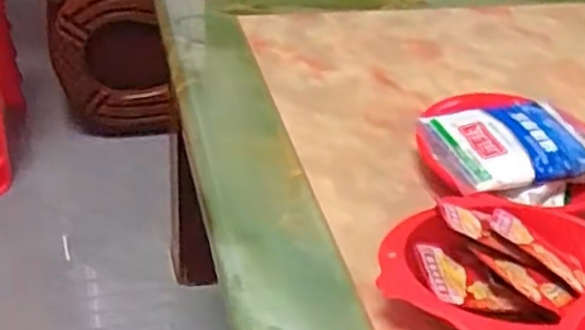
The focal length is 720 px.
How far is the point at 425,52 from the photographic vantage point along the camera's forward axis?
0.953 meters

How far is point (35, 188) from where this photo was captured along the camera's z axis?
1423 millimetres

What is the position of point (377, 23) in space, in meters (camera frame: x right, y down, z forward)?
(0.119, -0.199, 1.014)

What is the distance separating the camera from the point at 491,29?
3.291ft

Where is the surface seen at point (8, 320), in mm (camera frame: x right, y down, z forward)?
(-506, 277, 1273)

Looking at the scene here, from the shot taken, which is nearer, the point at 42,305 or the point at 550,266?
the point at 550,266

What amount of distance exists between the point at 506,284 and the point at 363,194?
18.6 cm

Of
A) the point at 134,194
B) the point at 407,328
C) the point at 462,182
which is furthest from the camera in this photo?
the point at 134,194

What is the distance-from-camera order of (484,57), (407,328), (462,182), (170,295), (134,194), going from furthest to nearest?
1. (134,194)
2. (170,295)
3. (484,57)
4. (462,182)
5. (407,328)

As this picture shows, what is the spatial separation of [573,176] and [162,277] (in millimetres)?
814

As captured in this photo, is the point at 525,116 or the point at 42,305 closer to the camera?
the point at 525,116

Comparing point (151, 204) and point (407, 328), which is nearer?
point (407, 328)

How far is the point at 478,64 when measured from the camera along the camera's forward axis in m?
0.936

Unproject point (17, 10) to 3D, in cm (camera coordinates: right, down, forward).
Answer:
(-58.1, -32.5, 151.7)

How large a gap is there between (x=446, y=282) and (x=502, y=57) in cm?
48.3

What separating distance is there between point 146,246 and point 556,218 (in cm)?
88.7

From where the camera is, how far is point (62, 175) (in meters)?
1.444

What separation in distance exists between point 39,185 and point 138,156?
202 mm

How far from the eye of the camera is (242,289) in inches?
23.27

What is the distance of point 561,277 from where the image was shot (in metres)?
0.563

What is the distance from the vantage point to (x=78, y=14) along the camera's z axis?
4.550 ft

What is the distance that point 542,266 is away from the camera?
566 mm

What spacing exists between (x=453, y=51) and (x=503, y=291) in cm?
47.6
